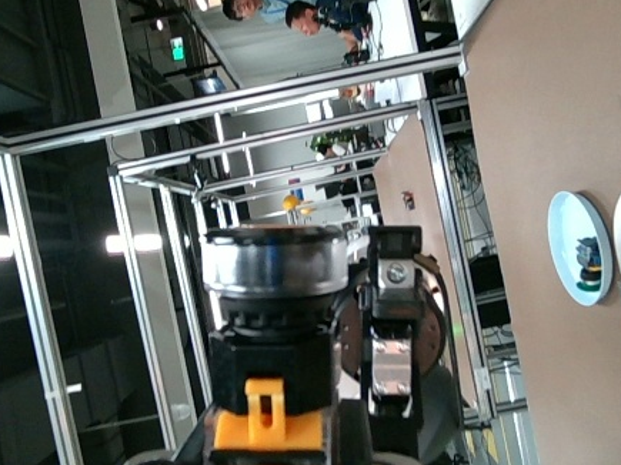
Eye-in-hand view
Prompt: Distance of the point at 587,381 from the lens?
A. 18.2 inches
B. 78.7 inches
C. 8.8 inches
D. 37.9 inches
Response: D. 37.9 inches

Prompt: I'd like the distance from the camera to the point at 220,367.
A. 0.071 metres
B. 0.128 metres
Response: B. 0.128 metres

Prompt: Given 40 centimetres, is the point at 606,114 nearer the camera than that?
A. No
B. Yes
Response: A. No

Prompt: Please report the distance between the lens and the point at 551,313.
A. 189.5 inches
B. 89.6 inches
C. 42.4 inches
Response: C. 42.4 inches

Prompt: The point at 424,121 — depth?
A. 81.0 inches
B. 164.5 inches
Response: A. 81.0 inches

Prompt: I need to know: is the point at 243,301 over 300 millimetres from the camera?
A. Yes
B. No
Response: B. No

